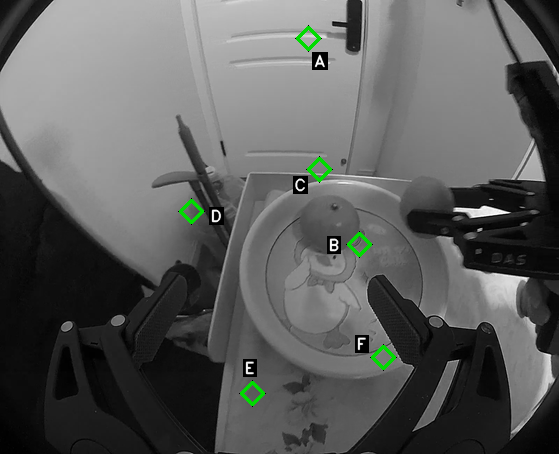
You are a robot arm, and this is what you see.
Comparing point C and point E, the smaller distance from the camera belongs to point E.
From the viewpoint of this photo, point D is 813 millimetres away.
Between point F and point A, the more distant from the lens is point A.
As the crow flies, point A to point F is 1054 millimetres.
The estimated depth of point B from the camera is 213 millimetres.
